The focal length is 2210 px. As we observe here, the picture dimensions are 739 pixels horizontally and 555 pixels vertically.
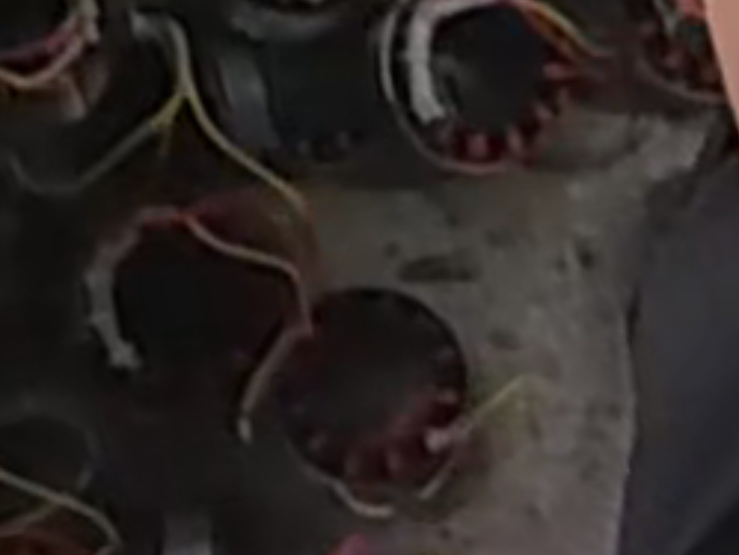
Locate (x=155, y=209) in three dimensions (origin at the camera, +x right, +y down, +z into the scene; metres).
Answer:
(-0.088, -0.028, 0.915)

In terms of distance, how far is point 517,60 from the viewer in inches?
38.68

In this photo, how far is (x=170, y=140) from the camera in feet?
3.040

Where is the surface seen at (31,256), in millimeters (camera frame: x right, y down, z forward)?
(-143, -9, 937)

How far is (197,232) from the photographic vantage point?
0.911 meters

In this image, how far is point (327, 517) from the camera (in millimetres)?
978

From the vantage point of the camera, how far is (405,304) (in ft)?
3.186

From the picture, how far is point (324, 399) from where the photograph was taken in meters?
0.971

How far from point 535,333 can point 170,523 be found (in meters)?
0.191

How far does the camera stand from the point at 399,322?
3.184 feet

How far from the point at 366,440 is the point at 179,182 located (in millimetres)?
143

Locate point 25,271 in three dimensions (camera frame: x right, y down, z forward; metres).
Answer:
(-0.145, -0.002, 0.934)

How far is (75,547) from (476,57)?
280 millimetres

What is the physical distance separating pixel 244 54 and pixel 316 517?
8.11 inches

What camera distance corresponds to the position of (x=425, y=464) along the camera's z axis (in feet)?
3.183

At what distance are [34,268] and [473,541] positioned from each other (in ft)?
0.770

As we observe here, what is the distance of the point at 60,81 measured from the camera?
3.051 ft

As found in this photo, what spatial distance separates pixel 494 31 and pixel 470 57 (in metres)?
0.021
